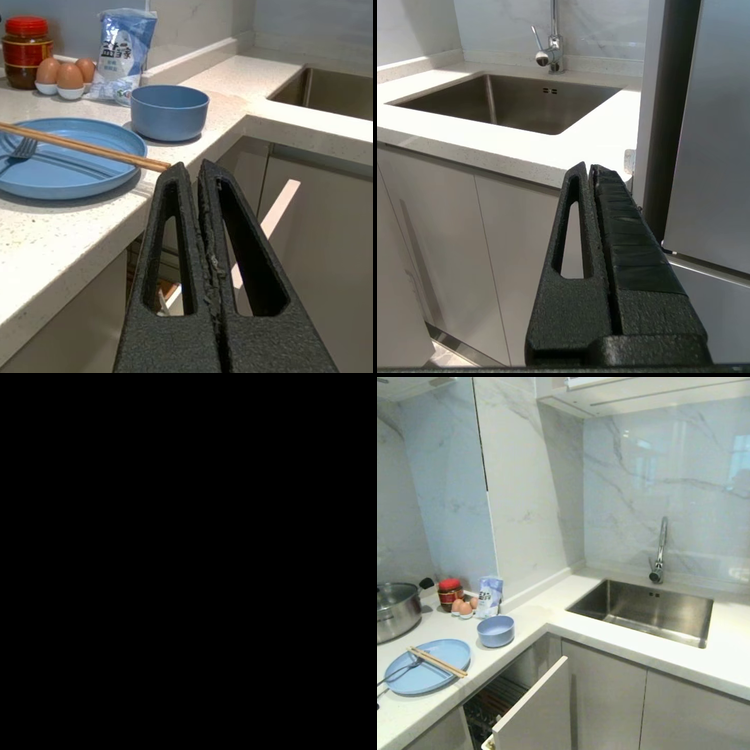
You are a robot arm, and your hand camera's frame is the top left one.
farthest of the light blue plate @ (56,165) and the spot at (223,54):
The spot at (223,54).
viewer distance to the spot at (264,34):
1.331 metres.
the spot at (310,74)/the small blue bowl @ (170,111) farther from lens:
The spot at (310,74).
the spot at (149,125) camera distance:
0.637 metres.
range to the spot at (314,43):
1.288 metres.
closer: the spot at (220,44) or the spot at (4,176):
The spot at (4,176).
